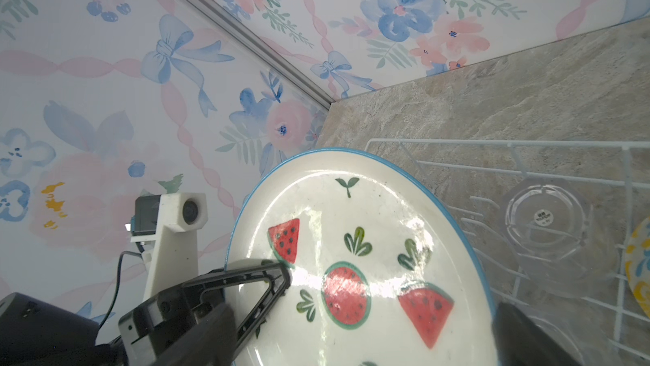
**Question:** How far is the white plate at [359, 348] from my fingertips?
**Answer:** 4.0 in

